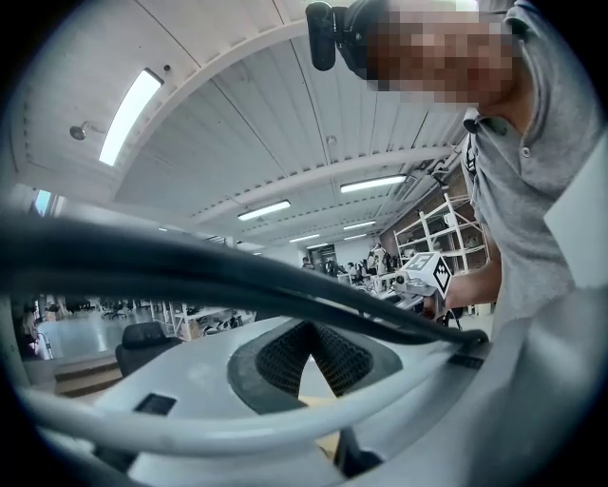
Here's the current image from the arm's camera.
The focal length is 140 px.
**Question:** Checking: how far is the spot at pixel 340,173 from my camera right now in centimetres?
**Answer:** Roughly 218 centimeters.

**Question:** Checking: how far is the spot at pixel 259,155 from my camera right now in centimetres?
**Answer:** Roughly 175 centimeters.

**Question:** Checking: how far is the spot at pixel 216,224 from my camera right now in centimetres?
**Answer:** Roughly 350 centimeters.

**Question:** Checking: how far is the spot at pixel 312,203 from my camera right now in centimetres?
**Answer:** Roughly 349 centimeters.

